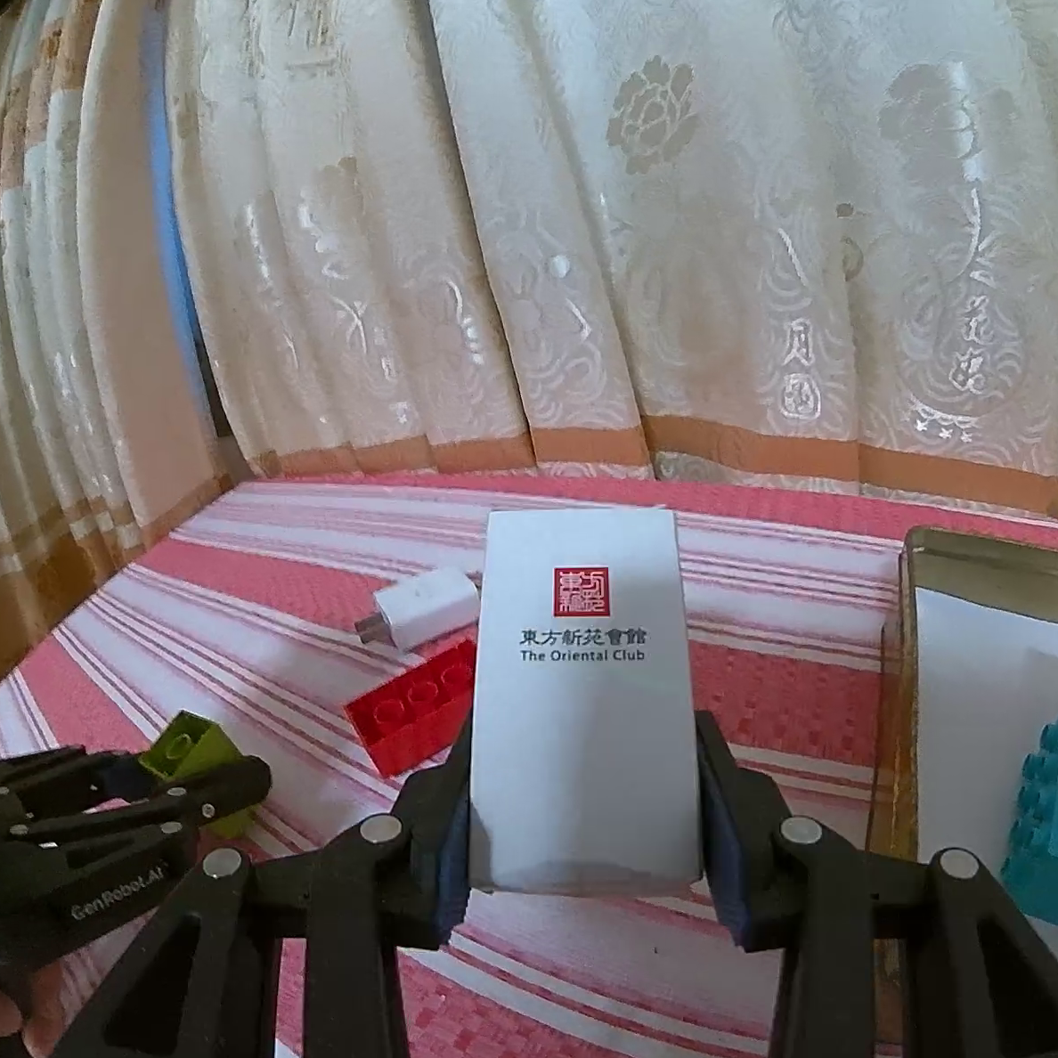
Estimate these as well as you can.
Operator: How far does the camera sit from the white box near (581, 727)? Roughly is fine. Don't use digits.
Robot: Nine centimetres.
Operator: I'd like to know the width of the white box near (581, 727). Roughly is fine. Don't use digits.
Robot: Four centimetres.
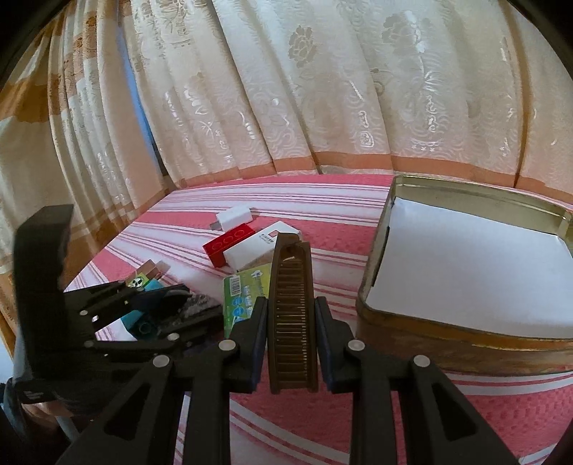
Operator: How far does the camera sit from the comb near (291, 291)? Roughly is fine. Don't use digits.
Robot: Twelve centimetres.
Operator: I'd like to know the width of the comb near (291, 291). Roughly is fine. Don't use digits.
Robot: Two centimetres.
